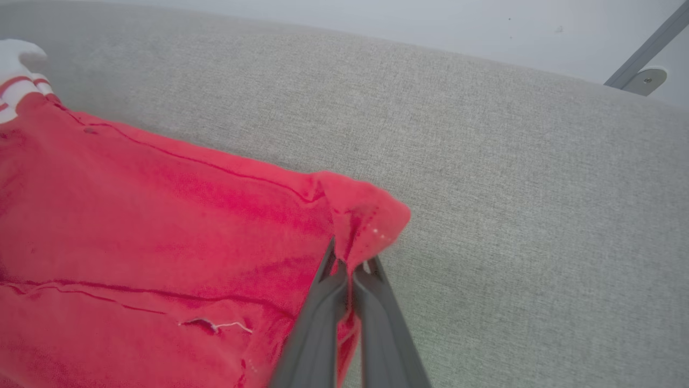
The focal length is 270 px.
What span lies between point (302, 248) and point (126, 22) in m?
0.404

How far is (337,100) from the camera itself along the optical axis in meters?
0.240

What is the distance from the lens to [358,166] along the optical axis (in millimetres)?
210

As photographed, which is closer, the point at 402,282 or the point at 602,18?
the point at 402,282

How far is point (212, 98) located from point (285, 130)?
0.087m

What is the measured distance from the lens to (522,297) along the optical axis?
6.68 inches

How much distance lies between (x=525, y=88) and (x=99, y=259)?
1.251ft

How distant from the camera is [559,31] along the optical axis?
1.123ft

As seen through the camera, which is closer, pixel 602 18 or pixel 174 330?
pixel 174 330

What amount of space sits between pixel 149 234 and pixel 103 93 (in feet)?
0.634

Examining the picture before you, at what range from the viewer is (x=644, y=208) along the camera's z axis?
0.189 metres

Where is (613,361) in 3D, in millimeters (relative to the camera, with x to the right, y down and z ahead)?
(166, 91, 154)

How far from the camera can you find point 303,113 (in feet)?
0.773

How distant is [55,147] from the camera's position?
213 mm

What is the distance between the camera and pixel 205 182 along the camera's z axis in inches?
7.81

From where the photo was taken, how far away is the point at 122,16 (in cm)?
34.0

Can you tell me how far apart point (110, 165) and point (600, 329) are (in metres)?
0.370

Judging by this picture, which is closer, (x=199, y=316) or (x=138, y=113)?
(x=199, y=316)

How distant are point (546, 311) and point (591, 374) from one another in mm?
43

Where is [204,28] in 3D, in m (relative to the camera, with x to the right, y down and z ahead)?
(-0.165, -0.219, 0.308)

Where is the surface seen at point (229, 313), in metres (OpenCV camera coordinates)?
(-0.074, 0.064, 0.171)
